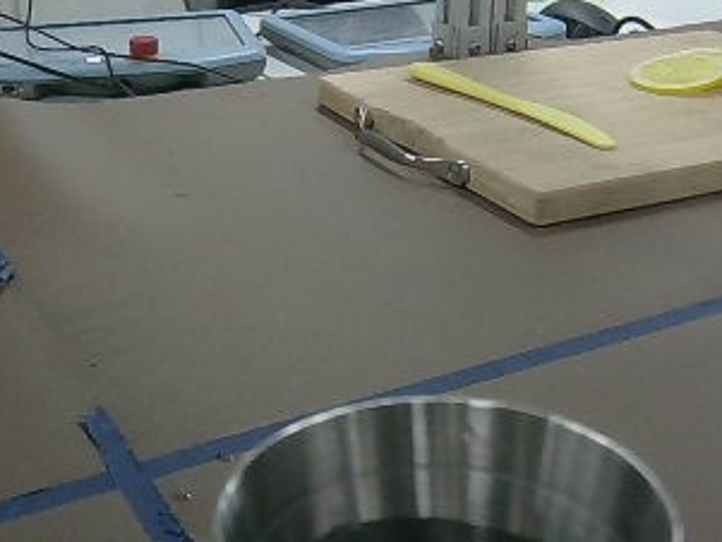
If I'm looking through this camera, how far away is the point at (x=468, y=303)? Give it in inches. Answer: Around 17.8 in.
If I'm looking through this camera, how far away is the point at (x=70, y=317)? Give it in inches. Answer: Around 17.2 in.
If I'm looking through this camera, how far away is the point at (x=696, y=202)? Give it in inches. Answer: Around 21.9 in.
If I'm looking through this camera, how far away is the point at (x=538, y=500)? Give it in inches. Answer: Around 7.8 in.
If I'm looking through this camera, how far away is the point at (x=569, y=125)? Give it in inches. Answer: Around 23.5 in.
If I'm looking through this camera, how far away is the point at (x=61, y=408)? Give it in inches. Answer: Around 14.8 in.
